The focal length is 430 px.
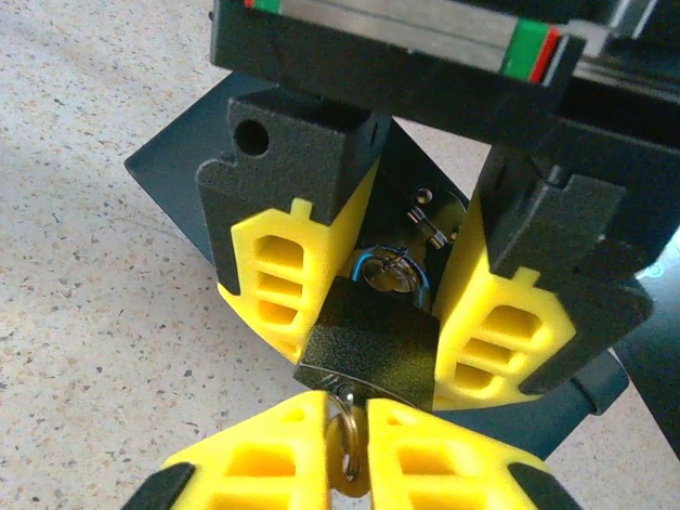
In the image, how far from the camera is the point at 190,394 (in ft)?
0.681

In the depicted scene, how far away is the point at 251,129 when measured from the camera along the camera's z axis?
2.73 inches

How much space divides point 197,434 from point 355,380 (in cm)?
14.3

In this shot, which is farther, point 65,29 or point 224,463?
point 65,29

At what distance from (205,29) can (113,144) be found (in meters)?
0.186

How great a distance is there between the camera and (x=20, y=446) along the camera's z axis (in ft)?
0.533

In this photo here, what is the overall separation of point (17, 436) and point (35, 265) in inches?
3.07

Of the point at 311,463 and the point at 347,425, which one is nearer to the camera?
the point at 311,463

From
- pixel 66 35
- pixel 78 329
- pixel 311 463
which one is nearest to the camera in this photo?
pixel 311 463

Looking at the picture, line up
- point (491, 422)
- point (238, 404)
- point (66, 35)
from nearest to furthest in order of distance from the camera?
point (491, 422) < point (238, 404) < point (66, 35)

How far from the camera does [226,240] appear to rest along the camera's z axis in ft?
0.277

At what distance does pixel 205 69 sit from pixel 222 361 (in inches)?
9.98

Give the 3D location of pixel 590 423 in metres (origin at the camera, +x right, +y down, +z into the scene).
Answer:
(0.237, 0.160, 0.393)

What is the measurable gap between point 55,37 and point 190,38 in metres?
0.111

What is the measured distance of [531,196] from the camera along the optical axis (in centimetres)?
6.0

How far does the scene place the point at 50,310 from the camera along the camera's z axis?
19.4cm

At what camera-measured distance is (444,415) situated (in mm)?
130

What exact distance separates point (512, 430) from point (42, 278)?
0.211 m

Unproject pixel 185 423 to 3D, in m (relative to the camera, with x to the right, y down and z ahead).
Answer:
(-0.073, 0.080, 0.200)

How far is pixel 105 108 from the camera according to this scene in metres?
0.275

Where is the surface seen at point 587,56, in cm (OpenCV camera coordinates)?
(3.1, -2.4, 5.2)

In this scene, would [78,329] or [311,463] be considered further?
[78,329]

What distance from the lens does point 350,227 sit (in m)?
0.094
